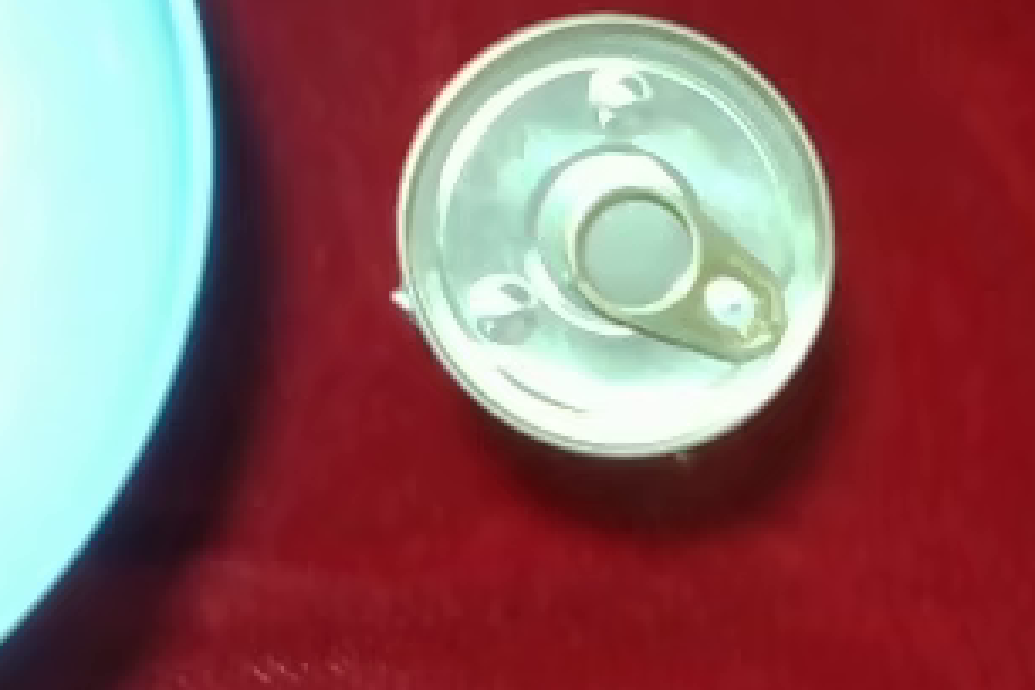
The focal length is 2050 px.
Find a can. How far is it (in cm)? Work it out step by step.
Position in the image: (617, 248)
Edge pixels: (617, 15), (617, 458)
Size in pixels = 458 - 15 = 443 px
Actual size ~ 6.7 cm
Distance = focal length * actual size / size in pixels = 2050 * 6.7 / 443 = 31.0 cm
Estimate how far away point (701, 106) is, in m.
0.313
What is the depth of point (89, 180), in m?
0.321
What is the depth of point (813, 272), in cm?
31.6
